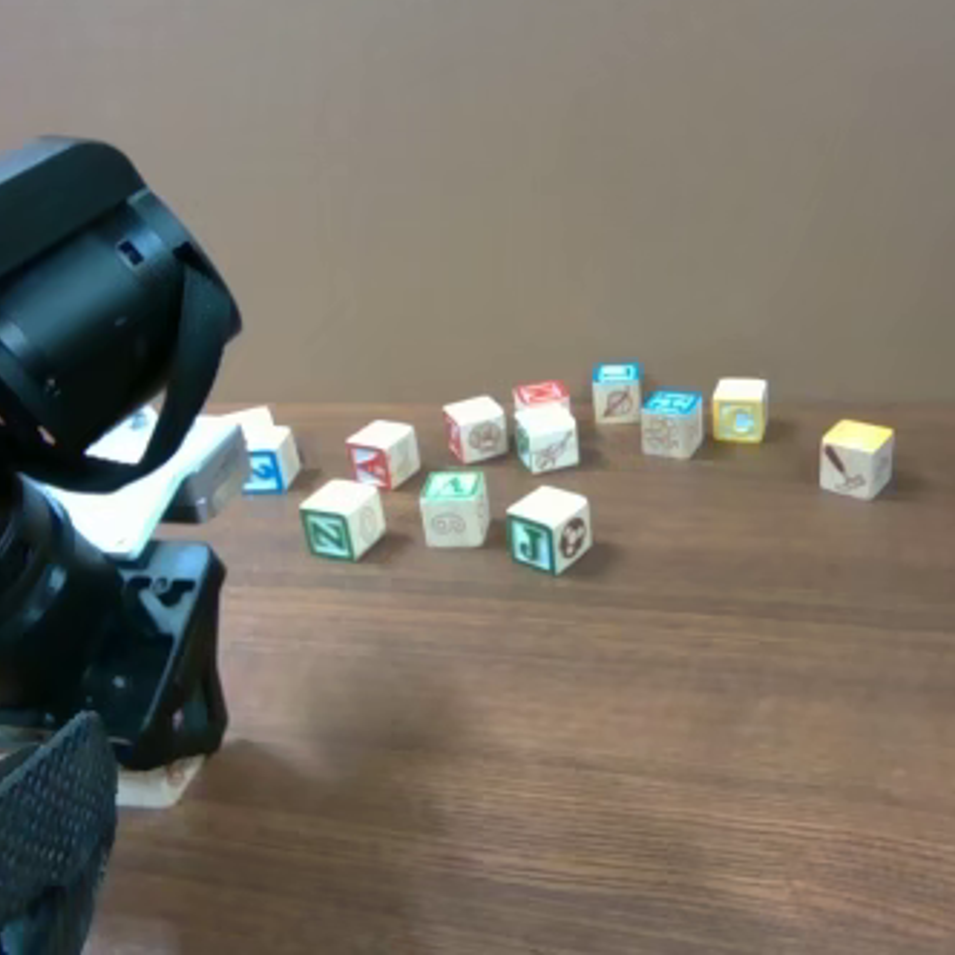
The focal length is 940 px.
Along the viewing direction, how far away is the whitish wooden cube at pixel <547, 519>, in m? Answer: Around 0.456 meters
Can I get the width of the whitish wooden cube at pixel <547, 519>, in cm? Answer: Around 4.2 centimeters
